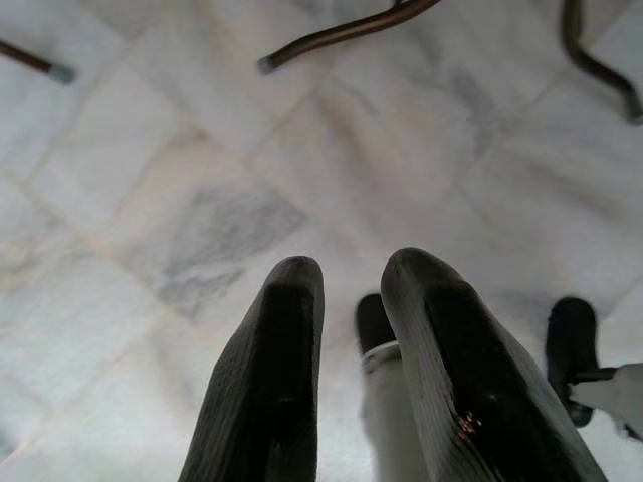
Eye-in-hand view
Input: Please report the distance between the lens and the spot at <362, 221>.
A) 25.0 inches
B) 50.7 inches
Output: A) 25.0 inches
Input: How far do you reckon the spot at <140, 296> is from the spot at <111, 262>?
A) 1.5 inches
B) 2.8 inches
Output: B) 2.8 inches
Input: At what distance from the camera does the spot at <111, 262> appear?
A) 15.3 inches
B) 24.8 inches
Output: B) 24.8 inches
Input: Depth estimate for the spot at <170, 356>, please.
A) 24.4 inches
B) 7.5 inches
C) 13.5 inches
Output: A) 24.4 inches
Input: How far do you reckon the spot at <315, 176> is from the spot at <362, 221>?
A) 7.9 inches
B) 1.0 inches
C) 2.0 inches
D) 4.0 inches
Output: D) 4.0 inches
